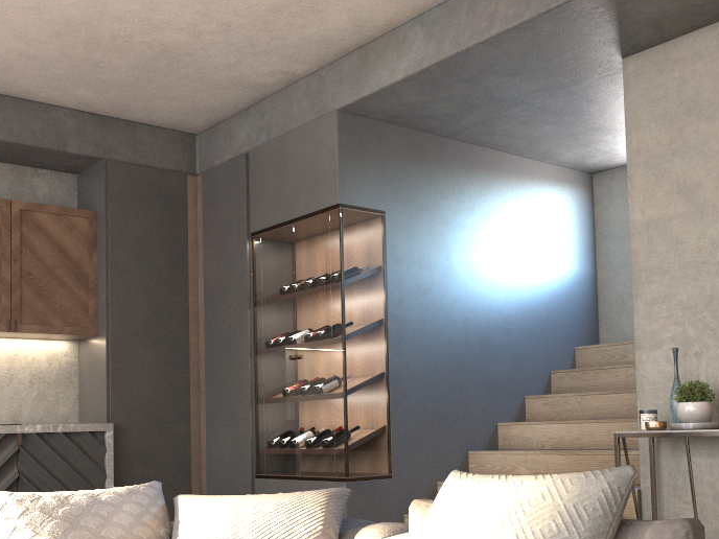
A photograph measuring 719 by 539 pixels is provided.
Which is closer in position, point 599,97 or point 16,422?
point 599,97

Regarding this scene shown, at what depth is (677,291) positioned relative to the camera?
4.46 m

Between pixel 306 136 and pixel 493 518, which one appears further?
pixel 306 136

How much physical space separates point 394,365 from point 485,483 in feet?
12.1

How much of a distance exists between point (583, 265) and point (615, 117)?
4.60 feet

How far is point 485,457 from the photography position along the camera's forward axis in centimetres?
573

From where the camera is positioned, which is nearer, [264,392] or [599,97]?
[599,97]

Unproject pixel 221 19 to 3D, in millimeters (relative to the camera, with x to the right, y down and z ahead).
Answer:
(-725, -1313, 5125)

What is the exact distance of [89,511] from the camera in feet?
8.06

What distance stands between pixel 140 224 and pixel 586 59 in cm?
329

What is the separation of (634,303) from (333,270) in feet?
5.88

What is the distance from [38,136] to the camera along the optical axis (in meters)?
6.28

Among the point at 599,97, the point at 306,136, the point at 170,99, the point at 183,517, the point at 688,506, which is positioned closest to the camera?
the point at 183,517

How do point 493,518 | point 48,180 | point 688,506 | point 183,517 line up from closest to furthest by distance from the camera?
point 493,518
point 183,517
point 688,506
point 48,180

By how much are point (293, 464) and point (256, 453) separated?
0.44 metres

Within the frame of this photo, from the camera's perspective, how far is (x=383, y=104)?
5.54m

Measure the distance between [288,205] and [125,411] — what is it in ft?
5.92

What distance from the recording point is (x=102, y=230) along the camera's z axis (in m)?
6.47

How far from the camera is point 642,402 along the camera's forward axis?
179 inches

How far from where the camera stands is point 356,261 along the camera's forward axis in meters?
5.53

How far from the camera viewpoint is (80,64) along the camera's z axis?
5714 millimetres

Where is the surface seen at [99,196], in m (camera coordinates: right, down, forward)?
(-1.77, -0.48, 6.55)

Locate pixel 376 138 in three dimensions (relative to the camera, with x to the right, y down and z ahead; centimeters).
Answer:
(11, -79, 577)
